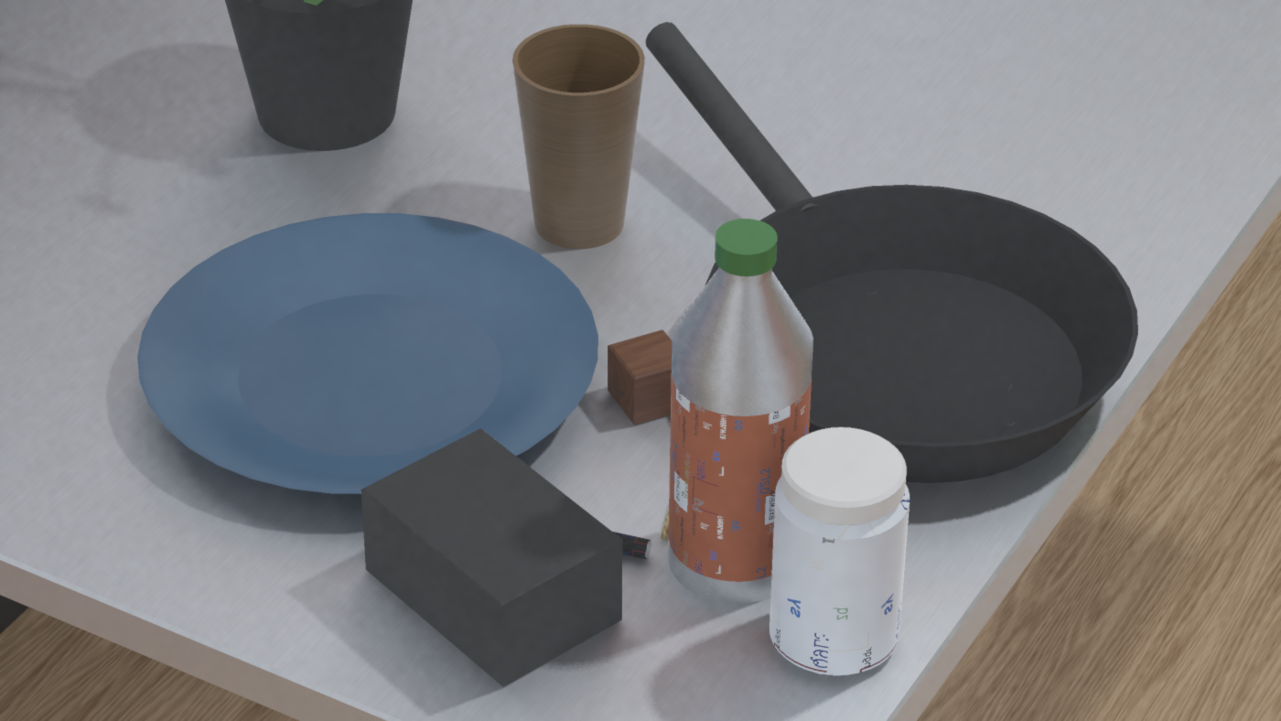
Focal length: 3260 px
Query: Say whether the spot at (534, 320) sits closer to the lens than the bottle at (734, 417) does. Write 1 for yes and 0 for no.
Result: 0
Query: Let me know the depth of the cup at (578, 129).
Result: 186 cm.
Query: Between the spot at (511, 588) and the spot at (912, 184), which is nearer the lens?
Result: The spot at (511, 588).
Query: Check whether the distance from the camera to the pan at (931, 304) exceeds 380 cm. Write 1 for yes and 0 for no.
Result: 0
